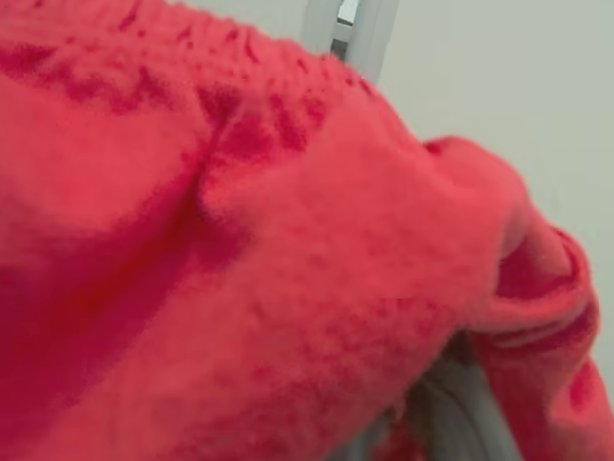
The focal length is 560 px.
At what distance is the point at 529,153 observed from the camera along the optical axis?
2.211 feet

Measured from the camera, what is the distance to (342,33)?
1.860ft

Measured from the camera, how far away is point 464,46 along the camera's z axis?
606 mm

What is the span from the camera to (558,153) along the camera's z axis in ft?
2.250

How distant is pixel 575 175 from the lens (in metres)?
0.704

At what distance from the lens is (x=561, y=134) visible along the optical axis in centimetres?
67.6

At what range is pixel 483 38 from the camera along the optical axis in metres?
0.608

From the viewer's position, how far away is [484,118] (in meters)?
0.642
